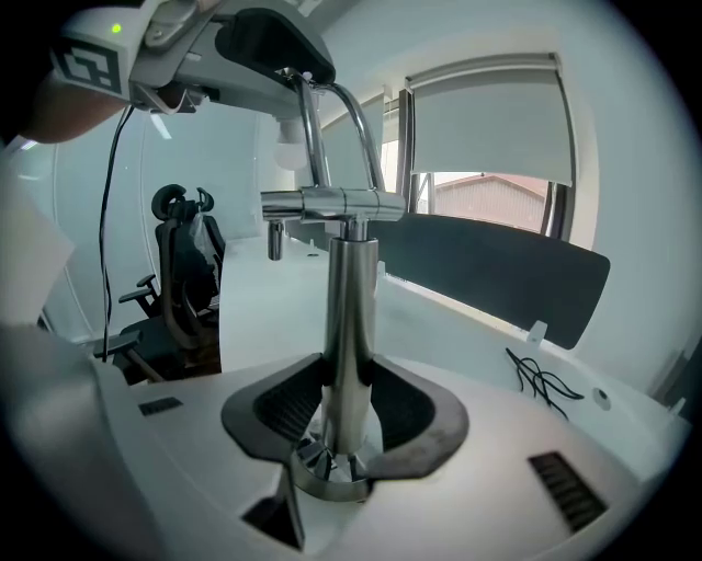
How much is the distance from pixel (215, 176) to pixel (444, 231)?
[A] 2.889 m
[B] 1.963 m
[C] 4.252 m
[B] 1.963 m
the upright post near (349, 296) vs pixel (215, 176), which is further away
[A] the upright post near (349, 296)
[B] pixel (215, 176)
[B] pixel (215, 176)
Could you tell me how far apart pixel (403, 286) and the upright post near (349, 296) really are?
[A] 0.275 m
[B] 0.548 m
[B] 0.548 m
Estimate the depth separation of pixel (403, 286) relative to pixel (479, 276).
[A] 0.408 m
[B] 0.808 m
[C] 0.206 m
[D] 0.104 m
[C] 0.206 m
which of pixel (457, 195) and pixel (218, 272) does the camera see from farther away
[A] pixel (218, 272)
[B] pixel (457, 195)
[A] pixel (218, 272)
